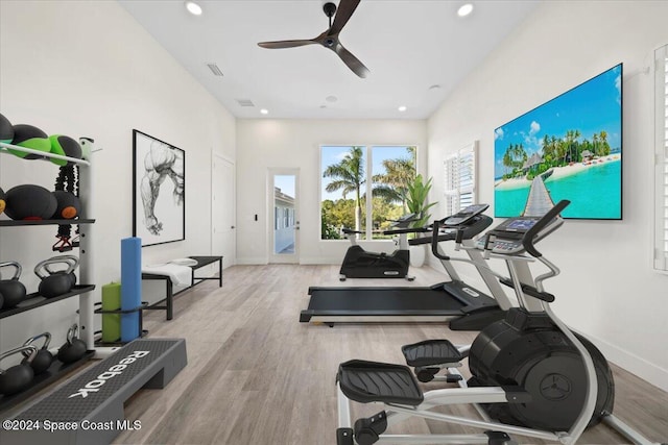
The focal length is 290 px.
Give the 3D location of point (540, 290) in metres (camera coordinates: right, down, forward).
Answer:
(0.96, 0.32, 1.37)

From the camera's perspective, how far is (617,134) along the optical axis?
6.70 ft

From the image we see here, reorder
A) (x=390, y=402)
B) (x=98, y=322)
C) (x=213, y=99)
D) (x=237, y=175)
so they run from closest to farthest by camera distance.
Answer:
(x=390, y=402) < (x=98, y=322) < (x=213, y=99) < (x=237, y=175)

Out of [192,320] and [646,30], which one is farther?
[192,320]

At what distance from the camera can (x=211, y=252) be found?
17.0 ft

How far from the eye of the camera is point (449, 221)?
7.91 ft

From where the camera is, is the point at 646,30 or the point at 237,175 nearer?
the point at 646,30

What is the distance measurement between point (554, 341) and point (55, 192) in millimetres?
3076

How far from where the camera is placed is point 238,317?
310 cm

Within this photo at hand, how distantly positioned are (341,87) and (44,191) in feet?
13.6

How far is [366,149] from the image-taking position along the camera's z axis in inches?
255

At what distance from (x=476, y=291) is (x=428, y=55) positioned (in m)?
3.07

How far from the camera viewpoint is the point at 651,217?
186cm

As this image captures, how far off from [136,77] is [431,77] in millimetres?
3951

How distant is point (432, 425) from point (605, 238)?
1.90 meters

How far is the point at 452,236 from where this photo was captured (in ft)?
7.48

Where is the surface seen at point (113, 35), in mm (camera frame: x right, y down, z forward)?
(-2179, -1844, 2900)

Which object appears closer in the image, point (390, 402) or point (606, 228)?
point (390, 402)

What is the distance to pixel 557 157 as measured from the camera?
2.56 metres

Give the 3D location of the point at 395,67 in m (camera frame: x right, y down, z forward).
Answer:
(0.88, -2.23, 4.22)

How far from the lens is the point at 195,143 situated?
465 cm

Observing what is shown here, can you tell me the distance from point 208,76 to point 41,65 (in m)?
2.59

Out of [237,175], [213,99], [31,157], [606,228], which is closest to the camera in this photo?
[31,157]
